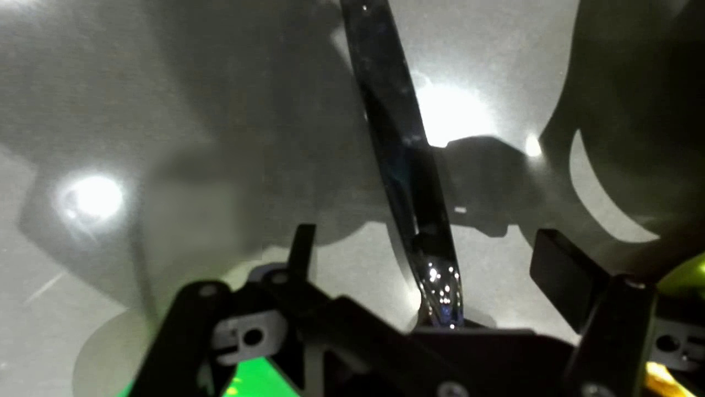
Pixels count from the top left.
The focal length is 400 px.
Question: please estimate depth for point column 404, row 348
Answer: Approx. 8.1 centimeters

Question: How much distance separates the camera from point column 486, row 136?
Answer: Approx. 16.3 centimeters

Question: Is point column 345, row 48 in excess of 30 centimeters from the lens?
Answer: No

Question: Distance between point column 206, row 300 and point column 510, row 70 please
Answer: Approx. 13.3 centimeters

